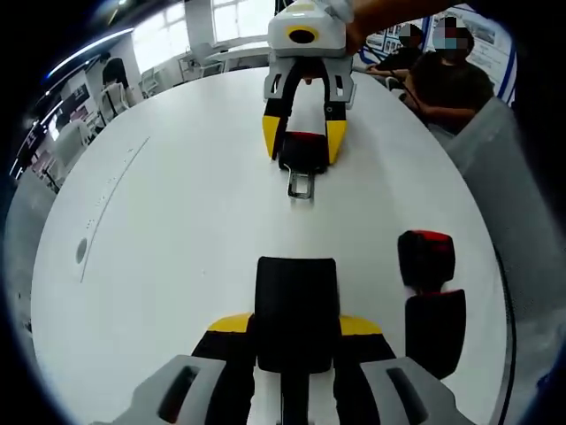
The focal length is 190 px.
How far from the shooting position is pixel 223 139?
0.229 m

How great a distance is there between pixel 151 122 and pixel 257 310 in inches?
18.85

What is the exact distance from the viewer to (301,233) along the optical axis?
0.517ft

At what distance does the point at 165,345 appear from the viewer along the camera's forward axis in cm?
10.6

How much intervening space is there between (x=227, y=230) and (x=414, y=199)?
198 mm

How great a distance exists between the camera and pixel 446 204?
17.6cm

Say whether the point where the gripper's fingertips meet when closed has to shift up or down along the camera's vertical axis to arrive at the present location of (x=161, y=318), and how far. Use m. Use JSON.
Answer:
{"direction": "down", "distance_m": 0.020}

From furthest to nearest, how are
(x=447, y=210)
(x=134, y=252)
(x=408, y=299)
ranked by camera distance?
(x=447, y=210) > (x=134, y=252) > (x=408, y=299)

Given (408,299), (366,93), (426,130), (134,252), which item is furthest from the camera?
(366,93)

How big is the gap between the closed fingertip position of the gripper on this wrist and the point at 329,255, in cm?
5.4

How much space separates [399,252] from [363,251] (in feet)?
0.111

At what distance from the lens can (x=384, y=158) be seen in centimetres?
20.9

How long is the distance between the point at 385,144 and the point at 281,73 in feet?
0.551

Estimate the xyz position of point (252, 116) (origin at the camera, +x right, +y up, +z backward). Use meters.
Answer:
(-0.064, 0.176, -0.259)

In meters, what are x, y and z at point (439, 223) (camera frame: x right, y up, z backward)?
(0.165, 0.003, -0.162)

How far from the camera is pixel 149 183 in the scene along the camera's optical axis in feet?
0.636

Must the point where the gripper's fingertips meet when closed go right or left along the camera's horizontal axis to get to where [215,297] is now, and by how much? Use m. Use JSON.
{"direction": "left", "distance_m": 0.064}

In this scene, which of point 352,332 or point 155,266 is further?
point 155,266

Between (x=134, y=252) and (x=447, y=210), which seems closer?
(x=134, y=252)

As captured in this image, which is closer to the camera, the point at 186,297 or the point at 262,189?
the point at 186,297

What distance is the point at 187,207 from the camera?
17.2 centimetres

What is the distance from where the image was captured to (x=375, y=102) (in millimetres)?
309

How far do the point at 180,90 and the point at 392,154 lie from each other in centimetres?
64.4

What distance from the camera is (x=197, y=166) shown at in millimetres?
203

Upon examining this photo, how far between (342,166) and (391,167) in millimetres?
66

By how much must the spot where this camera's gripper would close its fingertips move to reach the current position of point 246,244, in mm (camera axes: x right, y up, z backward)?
(-42, 43, -37)

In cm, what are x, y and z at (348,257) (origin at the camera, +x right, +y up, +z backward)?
(4.6, -2.5, -14.7)
